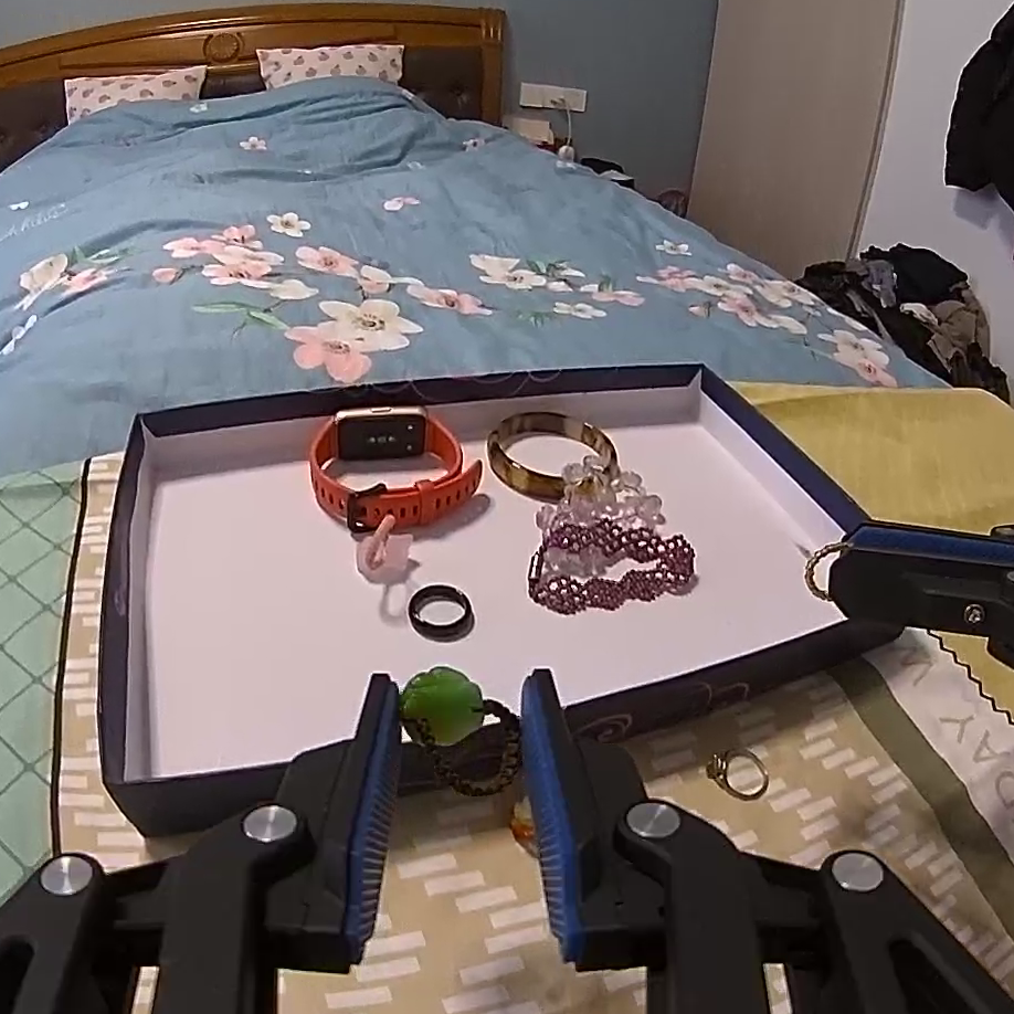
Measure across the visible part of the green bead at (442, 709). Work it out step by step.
True size ≈ 1.5 cm
Opposite edges: (429, 670), (454, 744)
Size in pixels = √((454 − 429)² + (744 − 670)²) = 78 px
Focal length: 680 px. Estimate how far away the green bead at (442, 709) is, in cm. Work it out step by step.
Distance = focal length × true size ÷ size in pixels = 680 × 1.5 ÷ 78 = 13.1 cm
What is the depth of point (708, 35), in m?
2.004
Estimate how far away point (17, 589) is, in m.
0.232
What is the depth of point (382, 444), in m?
0.307
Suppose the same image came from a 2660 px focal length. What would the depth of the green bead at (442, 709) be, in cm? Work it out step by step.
Distance = focal length × true size ÷ size in pixels = 2660 × 1.5 ÷ 78 = 51.2 cm
